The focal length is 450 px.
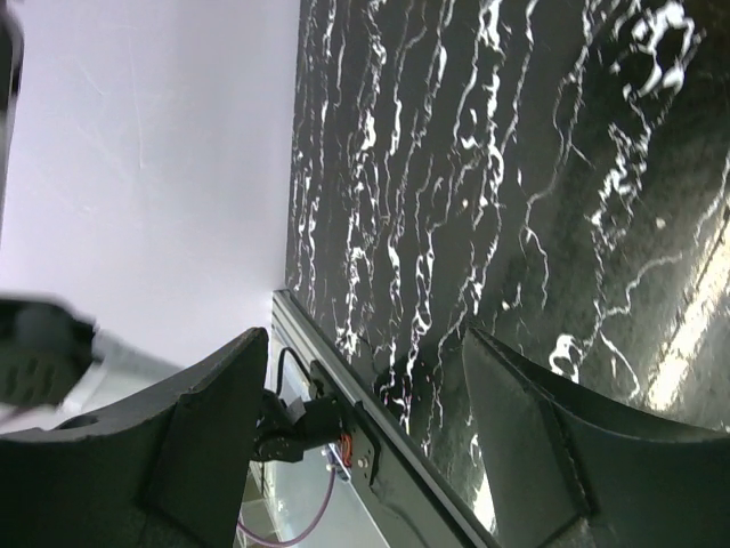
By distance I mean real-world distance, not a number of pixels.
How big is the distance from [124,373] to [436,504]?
0.33m

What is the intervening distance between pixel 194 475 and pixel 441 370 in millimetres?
350

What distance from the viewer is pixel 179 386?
3.64 inches

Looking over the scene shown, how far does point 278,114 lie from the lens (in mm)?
706

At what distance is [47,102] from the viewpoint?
0.57m

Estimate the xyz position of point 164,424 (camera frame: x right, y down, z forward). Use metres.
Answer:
(-0.034, 0.024, 0.074)

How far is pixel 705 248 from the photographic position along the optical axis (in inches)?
8.67

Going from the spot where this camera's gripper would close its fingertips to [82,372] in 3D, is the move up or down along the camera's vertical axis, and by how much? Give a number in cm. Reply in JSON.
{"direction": "down", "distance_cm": 6.2}

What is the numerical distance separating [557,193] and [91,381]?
40.7 cm

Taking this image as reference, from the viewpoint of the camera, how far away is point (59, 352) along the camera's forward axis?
378 mm

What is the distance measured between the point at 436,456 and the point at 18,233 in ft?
2.07

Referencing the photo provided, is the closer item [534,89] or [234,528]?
[234,528]

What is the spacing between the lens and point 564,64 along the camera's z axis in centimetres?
27.7

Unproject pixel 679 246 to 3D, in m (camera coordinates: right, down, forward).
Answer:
(0.162, -0.017, 0.231)

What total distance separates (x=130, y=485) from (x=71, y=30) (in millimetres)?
686

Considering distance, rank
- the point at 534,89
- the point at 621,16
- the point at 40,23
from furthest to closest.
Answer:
the point at 40,23
the point at 534,89
the point at 621,16

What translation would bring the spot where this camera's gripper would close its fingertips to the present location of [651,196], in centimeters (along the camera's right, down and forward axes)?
(15.5, -6.4, 9.1)

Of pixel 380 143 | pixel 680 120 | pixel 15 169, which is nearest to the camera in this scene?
pixel 680 120

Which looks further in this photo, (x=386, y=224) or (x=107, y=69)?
(x=107, y=69)

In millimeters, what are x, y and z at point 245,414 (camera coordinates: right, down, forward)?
(-33, 36, 119)

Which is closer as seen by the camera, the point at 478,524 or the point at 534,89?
the point at 534,89

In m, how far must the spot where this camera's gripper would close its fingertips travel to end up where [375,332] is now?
0.38

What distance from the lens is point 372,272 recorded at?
0.51 metres

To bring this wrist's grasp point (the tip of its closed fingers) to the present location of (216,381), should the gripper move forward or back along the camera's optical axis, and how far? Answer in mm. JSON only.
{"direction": "back", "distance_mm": 52}

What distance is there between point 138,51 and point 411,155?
0.43 meters

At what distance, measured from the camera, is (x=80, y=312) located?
2.306 feet

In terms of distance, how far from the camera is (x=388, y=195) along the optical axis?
1.535 ft
